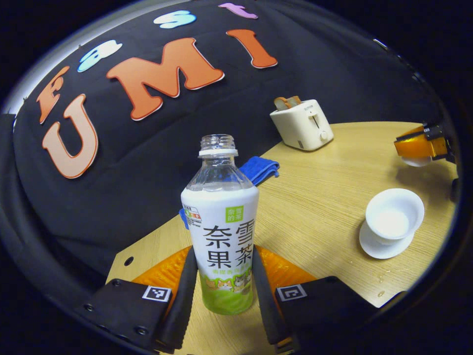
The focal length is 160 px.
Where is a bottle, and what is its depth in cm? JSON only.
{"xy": [220, 194], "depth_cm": 10.0}
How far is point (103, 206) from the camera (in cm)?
44.3
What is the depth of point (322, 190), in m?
0.298
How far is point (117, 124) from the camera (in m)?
0.398
